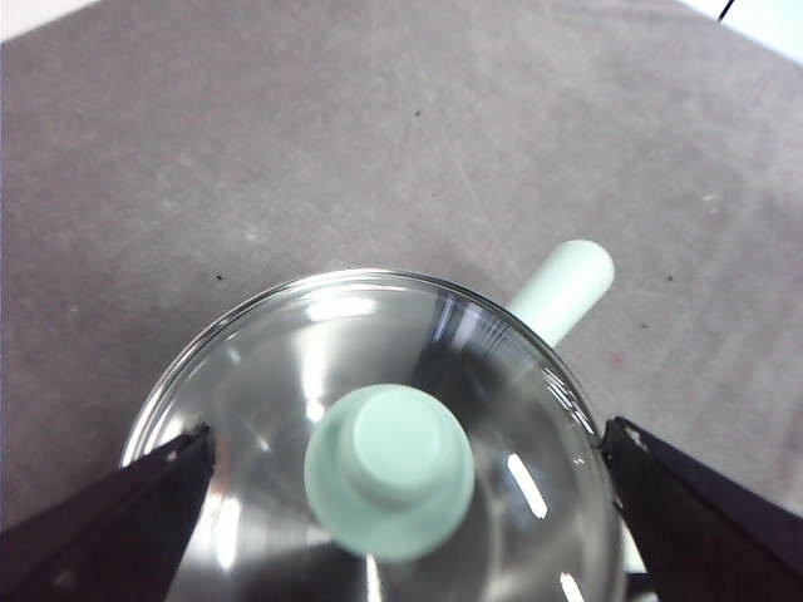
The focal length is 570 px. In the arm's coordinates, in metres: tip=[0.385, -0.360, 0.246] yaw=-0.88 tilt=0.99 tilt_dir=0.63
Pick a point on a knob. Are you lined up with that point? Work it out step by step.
Knob: at (390, 468)
Where the gripper would land, going straight down: (406, 483)
Error right in the picture: about -0.004 m
Error up in the picture: about 0.003 m
Picture right, in the arm's axes = (cos(yaw), sin(yaw)) = (cos(-0.88), sin(-0.88)) = (0.637, -0.771)
Picture up, in the arm's axes = (-sin(yaw), cos(yaw)) = (0.771, 0.637)
Move = error right * picture right + error up * picture up = -0.004 * (0.637, -0.771) + 0.003 * (0.771, 0.637) = (0.000, 0.005) m
New position = tip + move = (0.385, -0.360) + (0.000, 0.005) = (0.385, -0.355) m
Distance to move = sqrt(0.000^2 + 0.005^2) = 0.005 m
Lined up (within 0.02 m)? 0.005 < 0.02, so yes
